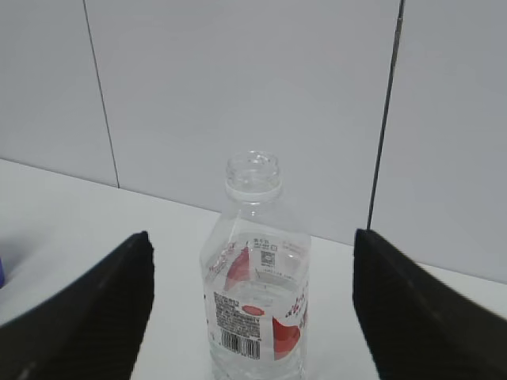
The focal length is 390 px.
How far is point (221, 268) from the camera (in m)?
0.225
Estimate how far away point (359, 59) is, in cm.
40.3
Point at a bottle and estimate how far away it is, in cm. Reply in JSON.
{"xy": [256, 251], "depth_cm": 22.3}
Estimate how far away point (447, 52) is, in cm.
36.8
